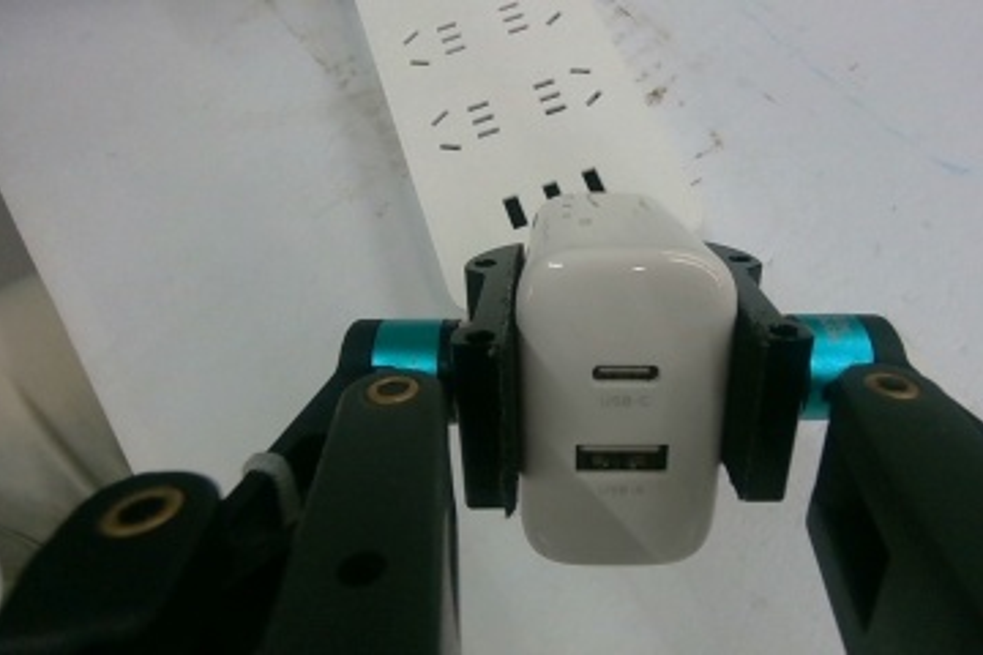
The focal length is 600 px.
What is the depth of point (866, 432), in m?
0.066
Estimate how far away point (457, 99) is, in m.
0.215
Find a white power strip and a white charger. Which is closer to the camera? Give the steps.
White power strip: pixel (525, 121), depth ≈ 20.9 cm
White charger: pixel (626, 301), depth ≈ 8.7 cm
Depths: 8.7 < 20.9
Closer to the camera: white charger
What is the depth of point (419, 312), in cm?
21.7
